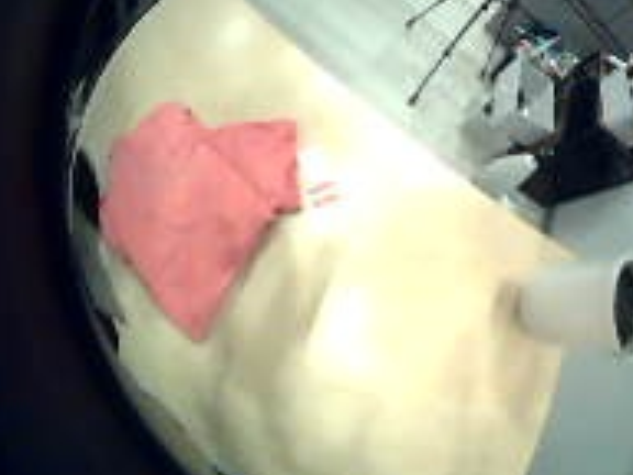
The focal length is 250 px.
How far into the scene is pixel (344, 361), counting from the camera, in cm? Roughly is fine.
40
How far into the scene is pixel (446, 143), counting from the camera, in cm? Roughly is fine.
118
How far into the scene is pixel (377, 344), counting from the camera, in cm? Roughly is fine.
40
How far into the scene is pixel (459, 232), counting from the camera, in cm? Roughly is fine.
40
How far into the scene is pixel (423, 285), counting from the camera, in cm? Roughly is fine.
40
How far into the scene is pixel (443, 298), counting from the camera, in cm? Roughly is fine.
39
